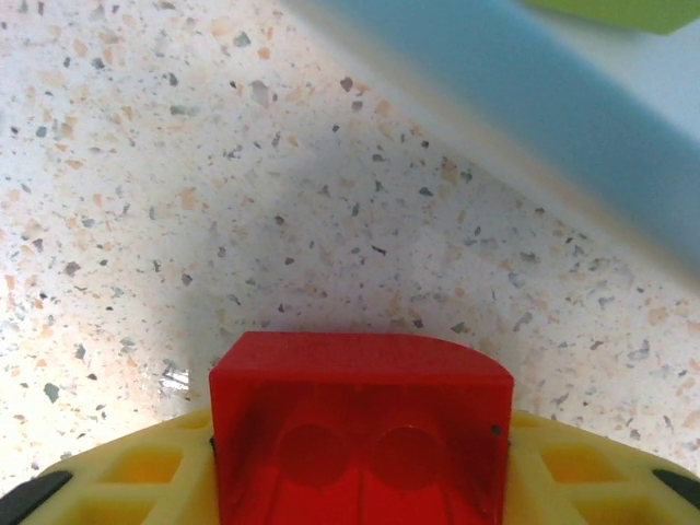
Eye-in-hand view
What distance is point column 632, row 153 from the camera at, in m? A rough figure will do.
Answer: 0.08 meters
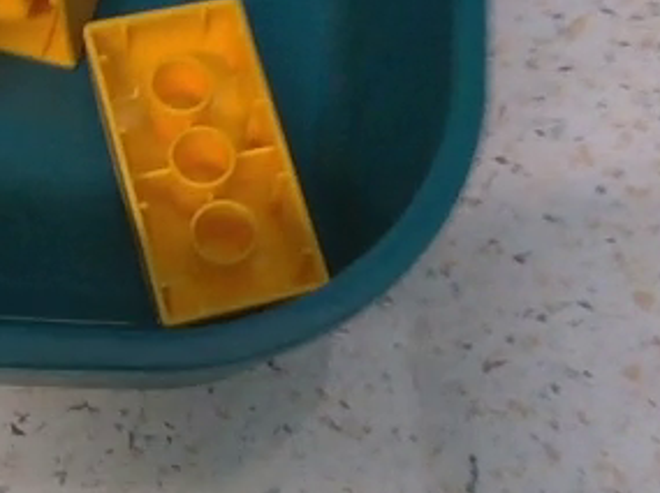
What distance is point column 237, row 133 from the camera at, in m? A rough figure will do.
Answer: 0.18 meters
